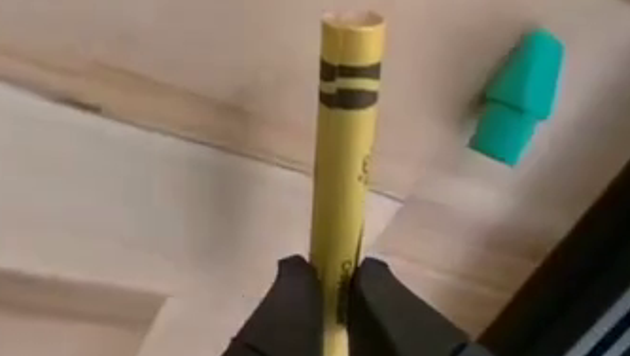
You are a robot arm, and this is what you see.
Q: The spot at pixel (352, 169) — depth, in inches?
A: Depth: 3.5 inches.
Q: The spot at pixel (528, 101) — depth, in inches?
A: Depth: 4.3 inches.
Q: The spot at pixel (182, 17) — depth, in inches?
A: Depth: 3.5 inches.
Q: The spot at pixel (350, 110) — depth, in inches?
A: Depth: 3.4 inches.
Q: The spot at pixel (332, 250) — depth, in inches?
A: Depth: 3.8 inches.
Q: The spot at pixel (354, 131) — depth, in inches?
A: Depth: 3.4 inches.
